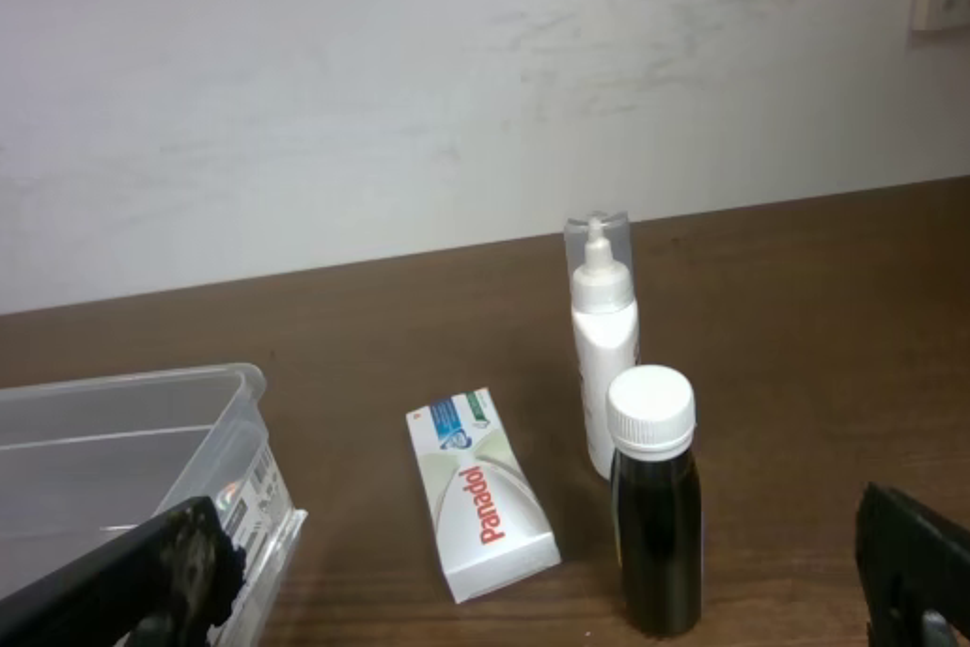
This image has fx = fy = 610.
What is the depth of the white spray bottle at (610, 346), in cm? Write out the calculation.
True size ≈ 2.9 cm
Endpoints: (576, 350), (638, 344)
Size in pixels = √((638 − 576)² + (350 − 344)²) = 62 px
Distance = focal length × true size ÷ size in pixels = 610 × 2.9 ÷ 62 = 28.5 cm
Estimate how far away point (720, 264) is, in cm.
51.5
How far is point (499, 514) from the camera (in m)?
0.286
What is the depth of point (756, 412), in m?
0.355
